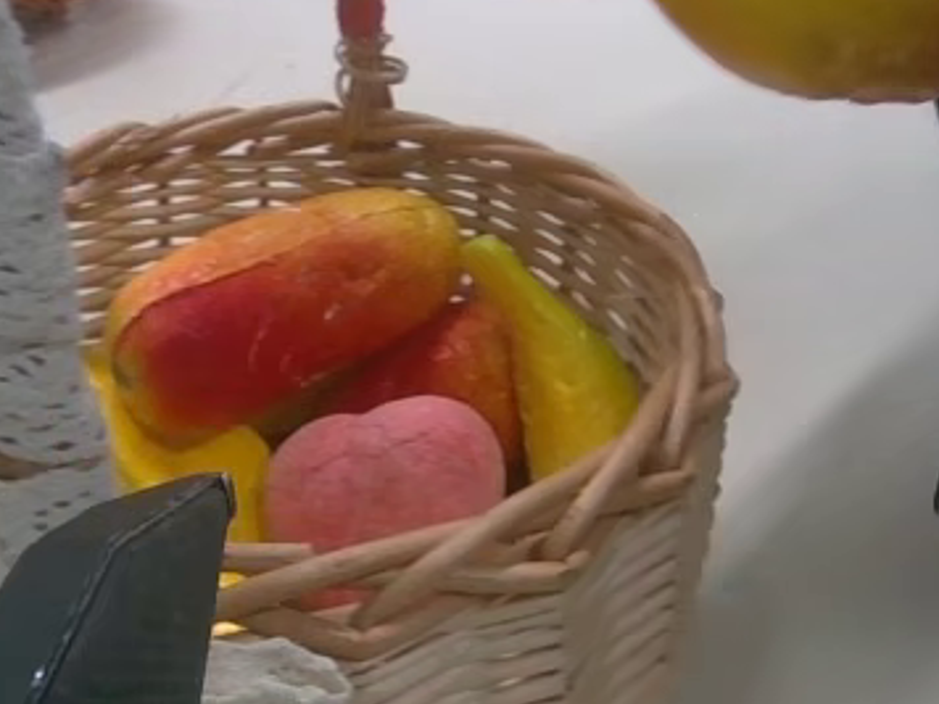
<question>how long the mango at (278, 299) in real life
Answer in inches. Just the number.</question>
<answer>3.8</answer>
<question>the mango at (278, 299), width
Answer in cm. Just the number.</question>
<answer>4.3</answer>
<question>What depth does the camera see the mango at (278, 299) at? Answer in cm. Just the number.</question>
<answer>24.7</answer>
